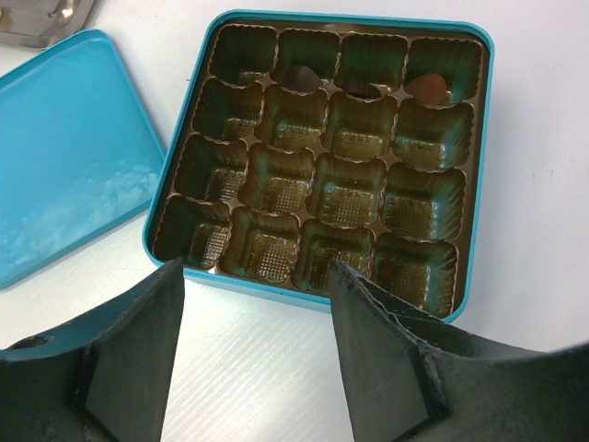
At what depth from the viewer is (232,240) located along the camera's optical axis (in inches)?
10.04

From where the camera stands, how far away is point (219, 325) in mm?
268

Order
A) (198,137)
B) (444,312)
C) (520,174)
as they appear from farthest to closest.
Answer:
(520,174), (198,137), (444,312)

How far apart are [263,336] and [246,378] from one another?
0.094ft

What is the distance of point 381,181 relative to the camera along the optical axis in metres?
0.264

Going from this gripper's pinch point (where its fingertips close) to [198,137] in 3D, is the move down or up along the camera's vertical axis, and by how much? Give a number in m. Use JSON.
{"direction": "up", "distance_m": 0.071}

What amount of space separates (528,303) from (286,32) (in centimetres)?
23.1

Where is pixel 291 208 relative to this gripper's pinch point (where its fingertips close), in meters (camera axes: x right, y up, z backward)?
(0.012, 0.026, -0.129)

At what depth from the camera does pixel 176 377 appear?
0.261 metres

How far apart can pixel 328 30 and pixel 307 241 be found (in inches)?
5.44

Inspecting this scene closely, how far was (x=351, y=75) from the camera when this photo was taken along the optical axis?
0.933 feet

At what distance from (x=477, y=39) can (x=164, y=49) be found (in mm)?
244

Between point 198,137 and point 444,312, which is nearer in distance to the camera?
point 444,312

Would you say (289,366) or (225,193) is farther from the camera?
(225,193)

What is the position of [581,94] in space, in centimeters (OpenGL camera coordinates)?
(19.6, 8.7, -29.0)

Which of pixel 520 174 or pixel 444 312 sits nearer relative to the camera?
pixel 444 312

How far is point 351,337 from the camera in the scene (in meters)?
0.115

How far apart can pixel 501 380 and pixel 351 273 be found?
8.0 cm

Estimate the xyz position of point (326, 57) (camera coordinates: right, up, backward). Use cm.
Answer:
(2.1, 11.3, -27.8)

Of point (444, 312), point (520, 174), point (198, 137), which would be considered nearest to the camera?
point (444, 312)

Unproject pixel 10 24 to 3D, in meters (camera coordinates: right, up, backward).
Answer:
(-0.281, 0.195, -0.367)

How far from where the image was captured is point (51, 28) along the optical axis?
1.178 feet

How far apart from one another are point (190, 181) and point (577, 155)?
0.841ft

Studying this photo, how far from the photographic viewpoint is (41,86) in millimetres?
339

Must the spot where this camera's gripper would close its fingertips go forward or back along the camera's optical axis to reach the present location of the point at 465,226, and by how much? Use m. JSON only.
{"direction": "forward", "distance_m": 0.070}

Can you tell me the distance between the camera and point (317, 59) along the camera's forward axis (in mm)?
281

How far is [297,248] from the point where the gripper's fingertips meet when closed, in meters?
0.108
